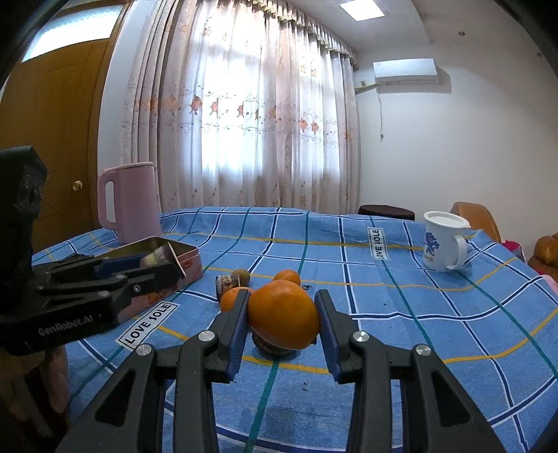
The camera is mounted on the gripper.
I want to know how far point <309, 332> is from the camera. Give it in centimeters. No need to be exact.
10 cm
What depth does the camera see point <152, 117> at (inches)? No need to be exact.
34 in
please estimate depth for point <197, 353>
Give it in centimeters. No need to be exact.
6 cm
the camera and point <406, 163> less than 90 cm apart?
no
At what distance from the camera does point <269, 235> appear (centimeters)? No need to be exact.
49 cm
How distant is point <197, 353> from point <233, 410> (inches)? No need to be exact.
4 in
